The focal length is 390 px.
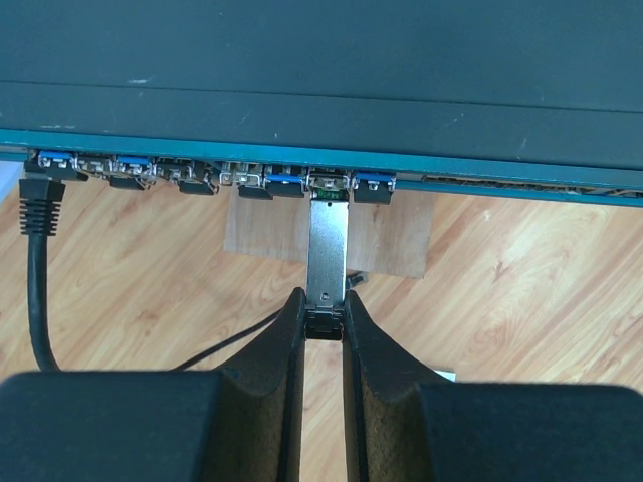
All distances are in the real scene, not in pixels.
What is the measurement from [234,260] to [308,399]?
0.176 meters

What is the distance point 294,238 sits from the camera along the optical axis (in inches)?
16.94

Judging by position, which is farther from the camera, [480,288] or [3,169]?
[3,169]

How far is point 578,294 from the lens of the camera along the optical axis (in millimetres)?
403

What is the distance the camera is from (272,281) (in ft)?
1.450

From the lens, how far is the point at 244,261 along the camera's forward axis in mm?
446

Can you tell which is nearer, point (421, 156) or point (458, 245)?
point (421, 156)

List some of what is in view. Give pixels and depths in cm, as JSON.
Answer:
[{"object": "port", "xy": [327, 184], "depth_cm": 12.7}, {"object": "switch", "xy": [322, 80], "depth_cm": 11.8}]

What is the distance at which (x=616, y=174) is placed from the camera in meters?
0.110

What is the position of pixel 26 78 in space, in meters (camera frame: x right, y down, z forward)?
(-0.099, -0.054, 0.127)

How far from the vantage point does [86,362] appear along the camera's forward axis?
46.6cm

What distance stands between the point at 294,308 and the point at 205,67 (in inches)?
3.14

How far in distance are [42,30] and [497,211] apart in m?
0.398

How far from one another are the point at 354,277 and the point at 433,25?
323 mm

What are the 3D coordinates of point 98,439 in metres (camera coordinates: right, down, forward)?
(-0.018, 0.016, 0.031)

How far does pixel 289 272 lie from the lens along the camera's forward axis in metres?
0.440

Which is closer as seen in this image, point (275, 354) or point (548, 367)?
point (275, 354)

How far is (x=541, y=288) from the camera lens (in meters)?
0.408
